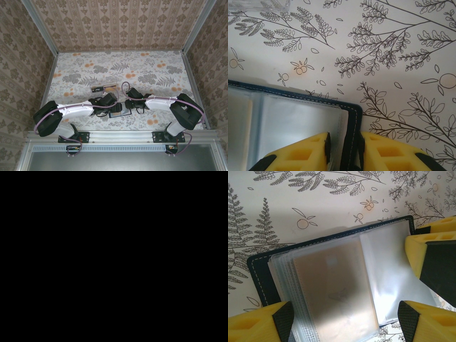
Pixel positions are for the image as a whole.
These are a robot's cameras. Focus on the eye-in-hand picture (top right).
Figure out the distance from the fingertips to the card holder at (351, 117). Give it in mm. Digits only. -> 15
